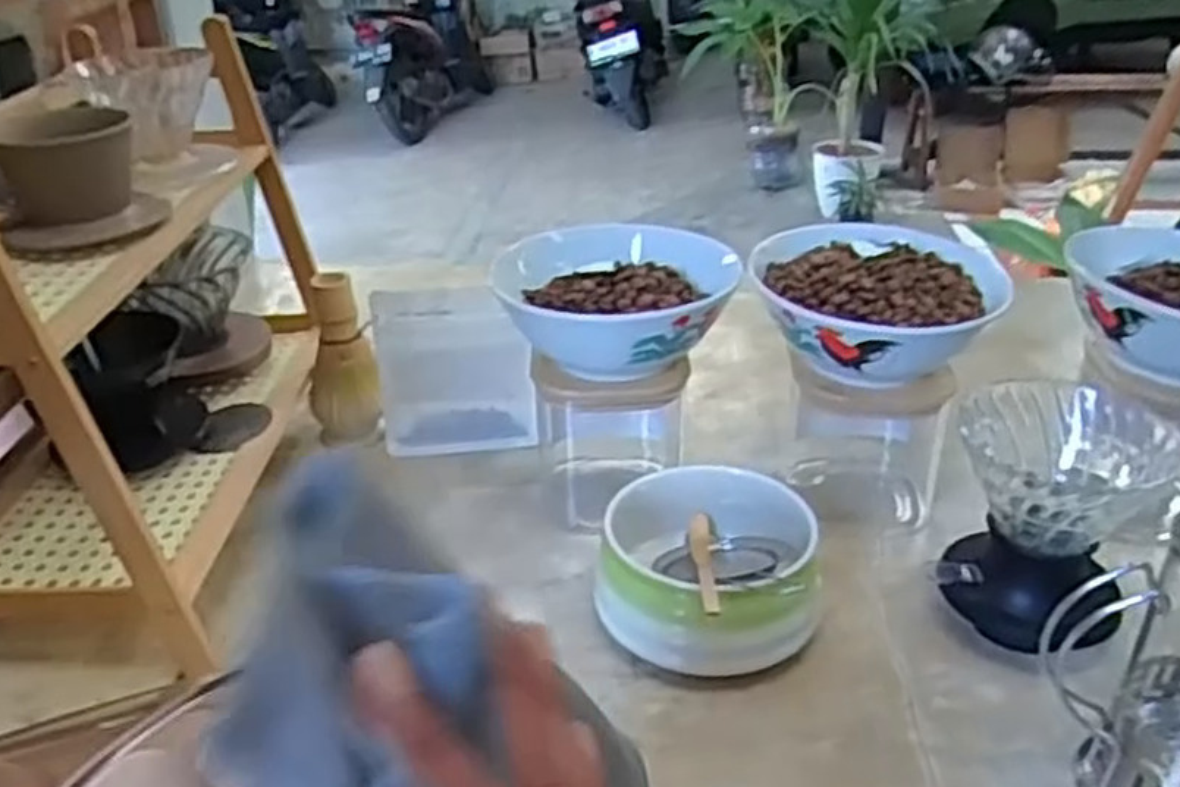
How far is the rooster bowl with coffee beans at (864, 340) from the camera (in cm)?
68.0
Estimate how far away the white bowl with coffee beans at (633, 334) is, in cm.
67.6
